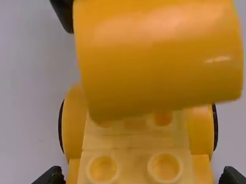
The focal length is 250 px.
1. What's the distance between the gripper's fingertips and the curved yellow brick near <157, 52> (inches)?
2.4 in.
